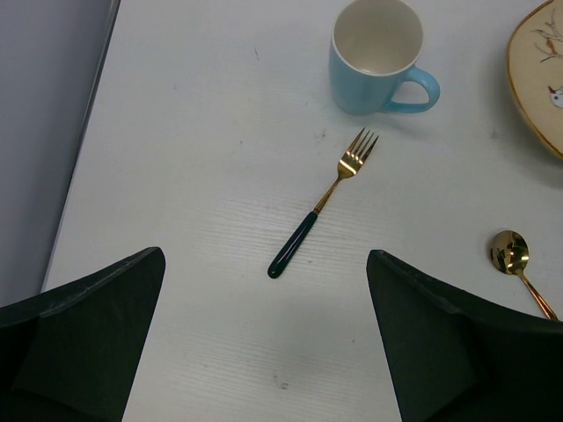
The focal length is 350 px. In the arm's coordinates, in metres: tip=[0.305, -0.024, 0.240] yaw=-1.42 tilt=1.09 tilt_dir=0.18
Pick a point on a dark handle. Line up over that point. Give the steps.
Dark handle: pixel (292, 245)
Spot straight below the gripper: (283, 276)
Error right in the image ~ 0.010 m
Error up in the image ~ 0.032 m
Image right, in the arm's axes = (cos(yaw), sin(yaw)) = (cos(-1.42), sin(-1.42)) = (0.150, -0.989)
Image up, in the arm's axes = (-sin(yaw), cos(yaw)) = (0.989, 0.150)
Move = error right * image right + error up * image up = 0.010 * (0.150, -0.989) + 0.032 * (0.989, 0.150) = (0.033, -0.005) m
New position = tip + move = (0.305, -0.024) + (0.033, -0.005) = (0.338, -0.029) m
Distance to move = sqrt(0.033**2 + (-0.005)**2) = 0.033 m
Lined up to begin with (within 0.02 m)? 0.033 >= 0.02, so no
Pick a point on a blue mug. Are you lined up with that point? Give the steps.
Blue mug: pixel (378, 35)
Spot straight below the gripper: (283, 276)
Error right in the image ~ 0.095 m
Error up in the image ~ 0.228 m
Image right, in the arm's axes = (cos(yaw), sin(yaw)) = (cos(-1.42), sin(-1.42)) = (0.150, -0.989)
Image up, in the arm's axes = (-sin(yaw), cos(yaw)) = (0.989, 0.150)
Move = error right * image right + error up * image up = 0.095 * (0.150, -0.989) + 0.228 * (0.989, 0.150) = (0.240, -0.060) m
New position = tip + move = (0.305, -0.024) + (0.240, -0.060) = (0.545, -0.084) m
Distance to move = sqrt(0.240**2 + (-0.060)**2) = 0.247 m
Lined up (within 0.02 m)? 0.247 >= 0.02, so no
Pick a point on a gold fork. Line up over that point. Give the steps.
Gold fork: pixel (356, 154)
Spot straight below the gripper: (283, 276)
Error right in the image ~ 0.081 m
Error up in the image ~ 0.133 m
Image right, in the arm's axes = (cos(yaw), sin(yaw)) = (cos(-1.42), sin(-1.42)) = (0.150, -0.989)
Image up, in the arm's axes = (-sin(yaw), cos(yaw)) = (0.989, 0.150)
Move = error right * image right + error up * image up = 0.081 * (0.150, -0.989) + 0.133 * (0.989, 0.150) = (0.144, -0.060) m
New position = tip + move = (0.305, -0.024) + (0.144, -0.060) = (0.449, -0.084) m
Distance to move = sqrt(0.144**2 + (-0.060)**2) = 0.156 m
Lined up to begin with (within 0.02 m)? 0.156 >= 0.02, so no
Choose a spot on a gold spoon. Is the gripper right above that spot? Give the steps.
Gold spoon: pixel (508, 248)
Spot straight below the gripper: (283, 276)
Error right in the image ~ 0.228 m
Error up in the image ~ 0.027 m
Image right, in the arm's axes = (cos(yaw), sin(yaw)) = (cos(-1.42), sin(-1.42)) = (0.150, -0.989)
Image up, in the arm's axes = (-sin(yaw), cos(yaw)) = (0.989, 0.150)
Move = error right * image right + error up * image up = 0.228 * (0.150, -0.989) + 0.027 * (0.989, 0.150) = (0.061, -0.221) m
New position = tip + move = (0.305, -0.024) + (0.061, -0.221) = (0.366, -0.245) m
Distance to move = sqrt(0.061**2 + (-0.221)**2) = 0.229 m
Lined up (within 0.02 m)? 0.229 >= 0.02, so no
